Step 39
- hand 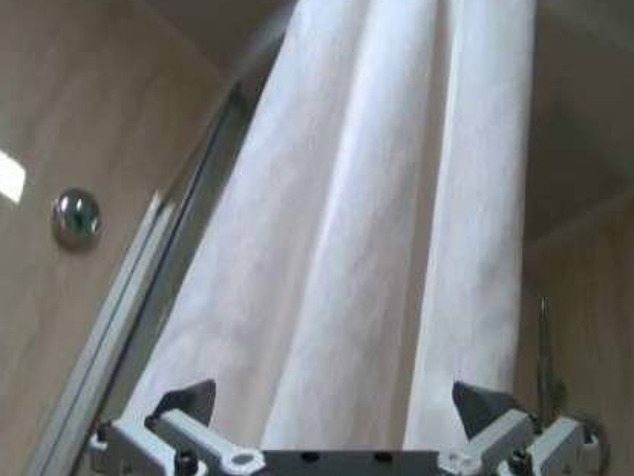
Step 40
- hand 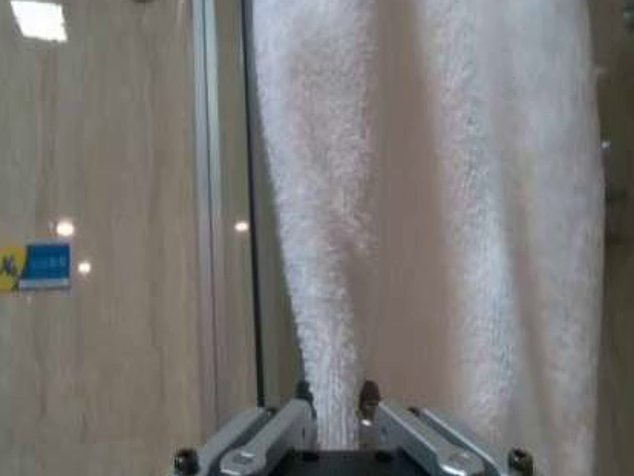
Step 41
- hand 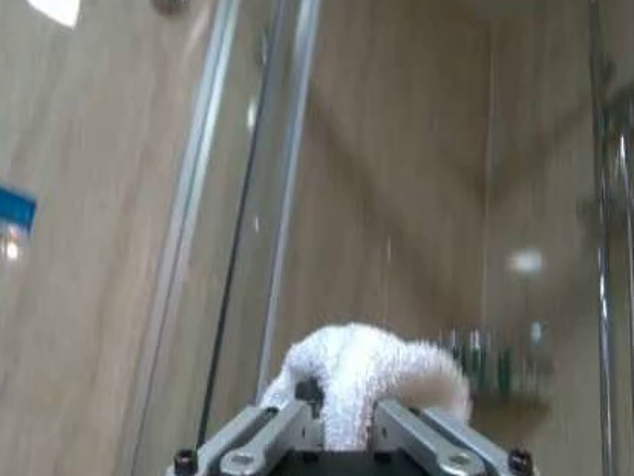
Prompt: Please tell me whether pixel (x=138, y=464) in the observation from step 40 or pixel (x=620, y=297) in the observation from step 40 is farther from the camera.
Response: Of pixel (x=138, y=464) in the observation from step 40 and pixel (x=620, y=297) in the observation from step 40, the more remote from the camera is pixel (x=620, y=297) in the observation from step 40.

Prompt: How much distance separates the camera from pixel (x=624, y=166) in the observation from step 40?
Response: From the lens, pixel (x=624, y=166) in the observation from step 40 is about 102 centimeters away.

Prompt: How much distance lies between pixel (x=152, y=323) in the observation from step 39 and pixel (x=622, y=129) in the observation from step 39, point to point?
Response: The distance from pixel (x=152, y=323) in the observation from step 39 to pixel (x=622, y=129) in the observation from step 39 is 99 centimeters.

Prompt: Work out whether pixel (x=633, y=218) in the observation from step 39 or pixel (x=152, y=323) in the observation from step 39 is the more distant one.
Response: Of pixel (x=633, y=218) in the observation from step 39 and pixel (x=152, y=323) in the observation from step 39, the more remote from the camera is pixel (x=633, y=218) in the observation from step 39.

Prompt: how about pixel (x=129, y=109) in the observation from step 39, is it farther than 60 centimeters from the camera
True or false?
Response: true

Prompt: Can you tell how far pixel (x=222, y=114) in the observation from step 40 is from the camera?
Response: Pixel (x=222, y=114) in the observation from step 40 appears at a camera distance of 96 centimeters.

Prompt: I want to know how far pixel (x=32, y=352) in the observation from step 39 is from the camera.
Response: The distance between the camera and pixel (x=32, y=352) in the observation from step 39 comes out to 86 centimeters.

